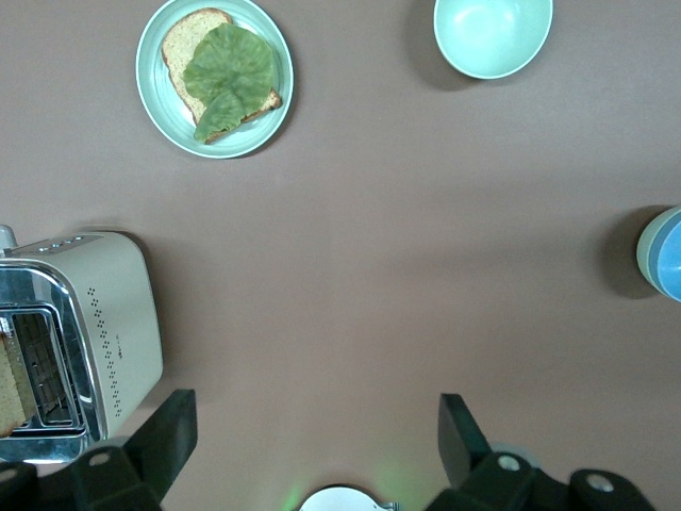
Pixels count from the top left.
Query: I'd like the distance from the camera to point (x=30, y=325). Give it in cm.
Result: 45.3 cm
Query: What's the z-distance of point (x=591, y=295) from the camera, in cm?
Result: 60.7 cm
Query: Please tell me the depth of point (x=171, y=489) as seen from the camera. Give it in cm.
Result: 70.7 cm
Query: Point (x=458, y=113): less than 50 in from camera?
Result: yep
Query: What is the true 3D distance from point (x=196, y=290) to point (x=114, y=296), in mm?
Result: 127 mm
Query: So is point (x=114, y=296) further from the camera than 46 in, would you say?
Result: nope
